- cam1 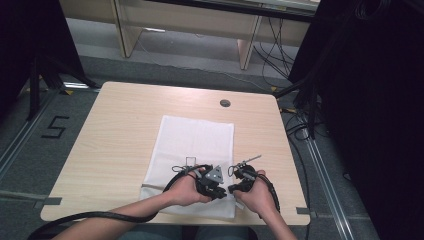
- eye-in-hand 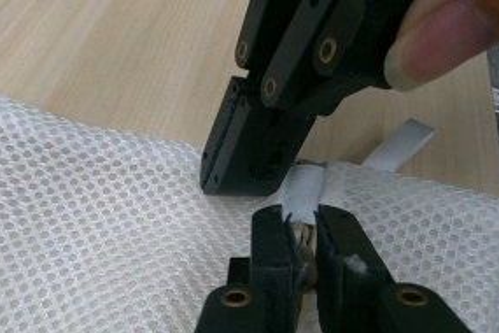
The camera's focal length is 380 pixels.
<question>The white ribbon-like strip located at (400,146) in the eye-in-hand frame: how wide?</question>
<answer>About 0.5 in, judging by the image.</answer>
